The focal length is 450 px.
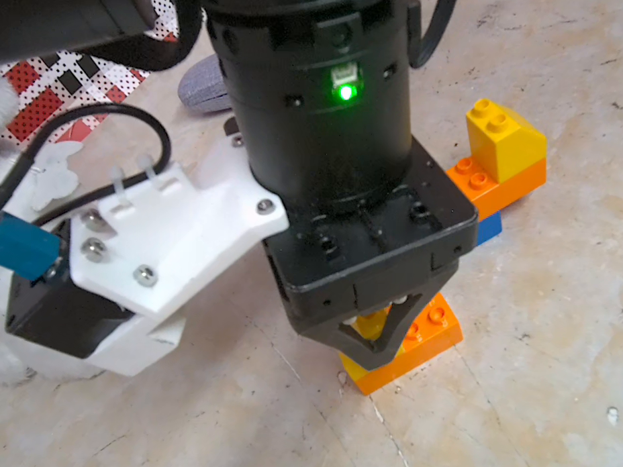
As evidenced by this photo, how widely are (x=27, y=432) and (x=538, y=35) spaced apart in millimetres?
486

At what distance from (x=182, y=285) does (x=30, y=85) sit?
0.54m

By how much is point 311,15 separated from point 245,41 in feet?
0.06

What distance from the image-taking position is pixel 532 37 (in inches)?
15.16

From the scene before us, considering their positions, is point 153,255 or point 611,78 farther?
point 611,78

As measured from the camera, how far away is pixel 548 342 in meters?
0.22

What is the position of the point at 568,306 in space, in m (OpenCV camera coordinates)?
(0.141, 0.037, 0.226)

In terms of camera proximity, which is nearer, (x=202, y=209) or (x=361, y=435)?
(x=202, y=209)

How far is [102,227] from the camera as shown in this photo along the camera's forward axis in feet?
0.55

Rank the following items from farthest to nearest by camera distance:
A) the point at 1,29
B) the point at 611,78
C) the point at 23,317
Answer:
the point at 611,78
the point at 23,317
the point at 1,29

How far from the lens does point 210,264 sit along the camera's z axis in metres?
0.16

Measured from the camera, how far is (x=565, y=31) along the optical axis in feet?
1.22

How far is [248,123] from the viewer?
0.479 feet

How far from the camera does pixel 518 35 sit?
39.2 centimetres

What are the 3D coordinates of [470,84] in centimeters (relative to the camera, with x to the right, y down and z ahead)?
(13.4, -11.4, 37.6)

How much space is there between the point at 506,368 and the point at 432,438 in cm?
5.2

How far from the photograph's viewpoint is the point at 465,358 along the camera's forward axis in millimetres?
232

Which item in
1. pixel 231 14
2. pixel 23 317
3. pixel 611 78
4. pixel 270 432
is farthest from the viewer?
pixel 611 78

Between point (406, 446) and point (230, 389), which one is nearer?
point (406, 446)

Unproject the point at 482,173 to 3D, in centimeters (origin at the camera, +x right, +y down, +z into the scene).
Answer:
(9.9, -3.2, 25.4)

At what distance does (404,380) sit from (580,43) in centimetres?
29.7

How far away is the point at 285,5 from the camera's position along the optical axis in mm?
116

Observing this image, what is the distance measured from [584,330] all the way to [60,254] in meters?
0.23
